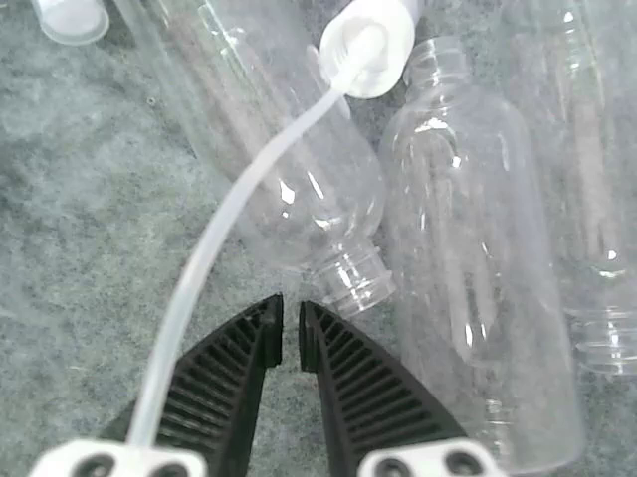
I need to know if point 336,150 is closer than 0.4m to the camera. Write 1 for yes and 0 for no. 1
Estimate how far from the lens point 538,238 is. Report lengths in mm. Around 157mm.
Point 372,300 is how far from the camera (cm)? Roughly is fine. Looks like 14cm.
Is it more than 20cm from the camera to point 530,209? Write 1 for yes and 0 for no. 0
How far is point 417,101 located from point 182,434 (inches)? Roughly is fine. I'd say 5in.
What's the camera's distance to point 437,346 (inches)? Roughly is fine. It's about 6in away.
